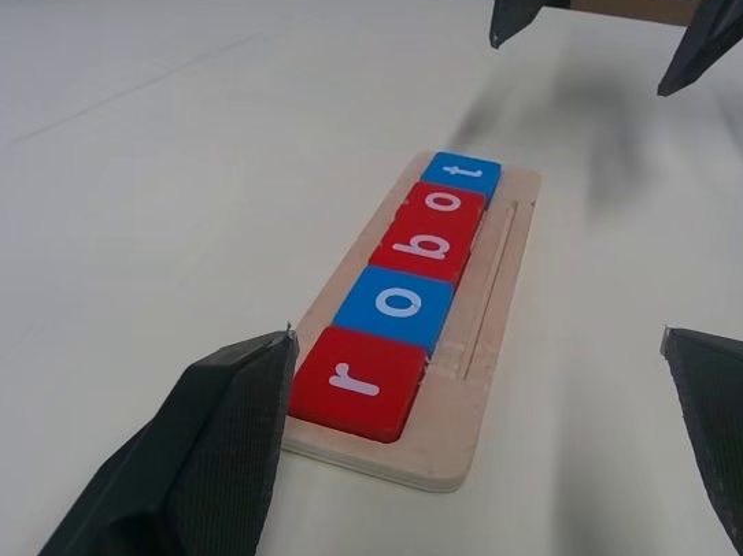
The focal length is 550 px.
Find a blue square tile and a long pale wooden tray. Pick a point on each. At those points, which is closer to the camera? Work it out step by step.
Blue square tile: pixel (403, 307), depth ≈ 16.8 cm
Long pale wooden tray: pixel (431, 458), depth ≈ 13.4 cm
Depths: 13.4 < 16.8
Closer to the camera: long pale wooden tray
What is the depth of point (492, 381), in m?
0.16
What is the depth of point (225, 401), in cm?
7.2
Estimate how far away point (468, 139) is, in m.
0.29
